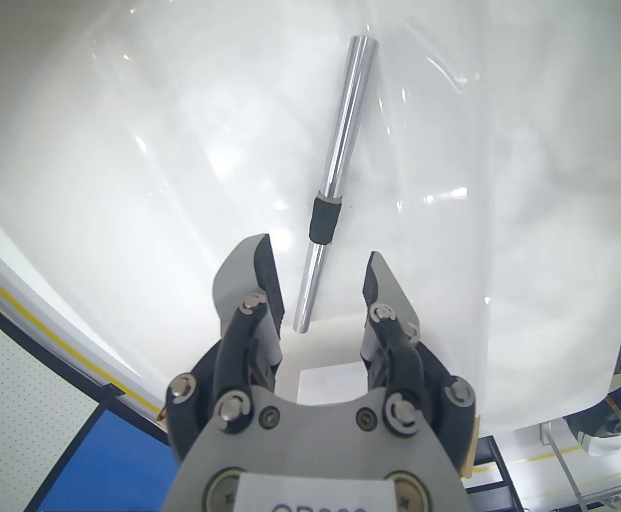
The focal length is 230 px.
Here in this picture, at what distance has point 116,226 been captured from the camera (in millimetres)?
196

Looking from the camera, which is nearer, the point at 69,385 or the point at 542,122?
the point at 542,122

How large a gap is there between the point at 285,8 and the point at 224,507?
8.04 inches

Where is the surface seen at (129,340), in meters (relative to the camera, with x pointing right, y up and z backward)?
(-0.224, -0.104, -0.279)

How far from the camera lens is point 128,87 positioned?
0.141m

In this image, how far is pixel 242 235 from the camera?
0.625ft

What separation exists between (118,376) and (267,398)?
6.074 feet

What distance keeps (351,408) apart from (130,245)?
23.2 cm

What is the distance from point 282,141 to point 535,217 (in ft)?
0.634

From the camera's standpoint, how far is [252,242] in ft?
0.398

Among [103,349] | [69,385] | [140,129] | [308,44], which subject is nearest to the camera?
[308,44]

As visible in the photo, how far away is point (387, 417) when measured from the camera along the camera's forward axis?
58 mm

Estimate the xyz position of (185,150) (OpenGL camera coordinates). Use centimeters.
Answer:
(-8.7, 7.5, -15.9)

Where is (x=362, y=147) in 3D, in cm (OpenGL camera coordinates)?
(3.5, 7.2, -15.1)

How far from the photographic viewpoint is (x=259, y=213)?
180 millimetres

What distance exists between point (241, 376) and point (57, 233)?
26.2cm

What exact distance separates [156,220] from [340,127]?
0.162 meters

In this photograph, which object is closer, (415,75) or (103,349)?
(415,75)

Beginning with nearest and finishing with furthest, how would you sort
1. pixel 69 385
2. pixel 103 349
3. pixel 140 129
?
1. pixel 140 129
2. pixel 103 349
3. pixel 69 385

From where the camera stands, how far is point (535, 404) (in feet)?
0.982

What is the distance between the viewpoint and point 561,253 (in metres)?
0.176

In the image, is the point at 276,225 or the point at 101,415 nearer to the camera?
the point at 276,225

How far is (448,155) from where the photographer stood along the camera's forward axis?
0.149 meters
